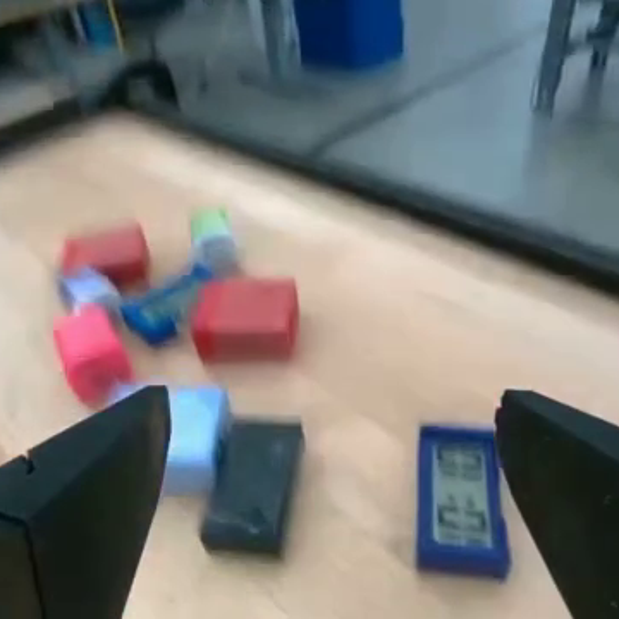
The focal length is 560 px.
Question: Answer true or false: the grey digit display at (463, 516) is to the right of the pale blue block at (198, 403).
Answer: true

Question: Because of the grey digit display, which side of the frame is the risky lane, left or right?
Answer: right

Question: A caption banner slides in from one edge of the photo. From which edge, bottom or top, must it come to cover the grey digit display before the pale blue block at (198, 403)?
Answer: bottom

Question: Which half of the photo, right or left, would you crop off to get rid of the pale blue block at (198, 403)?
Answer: left

